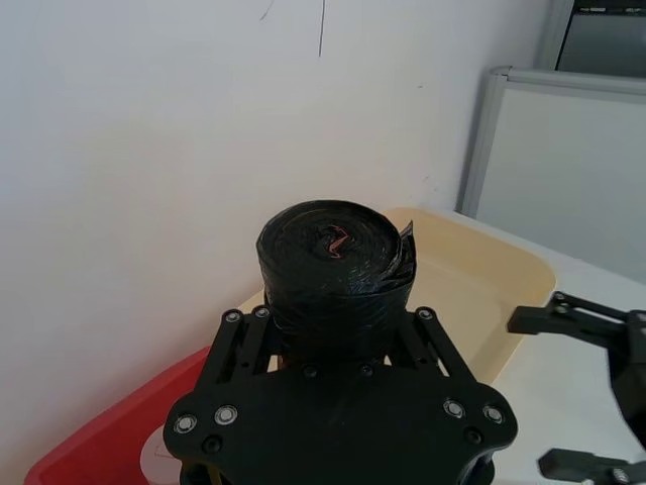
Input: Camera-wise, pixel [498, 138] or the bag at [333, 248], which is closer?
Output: The bag at [333, 248].
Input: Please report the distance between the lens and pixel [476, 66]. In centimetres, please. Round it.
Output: 72 centimetres.
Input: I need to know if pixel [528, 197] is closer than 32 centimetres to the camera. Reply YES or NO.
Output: NO.
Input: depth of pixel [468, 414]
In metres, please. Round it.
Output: 0.10 metres.
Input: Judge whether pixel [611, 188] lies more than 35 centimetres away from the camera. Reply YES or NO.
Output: YES.
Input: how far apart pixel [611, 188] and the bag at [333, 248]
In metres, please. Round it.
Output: 0.78 metres.
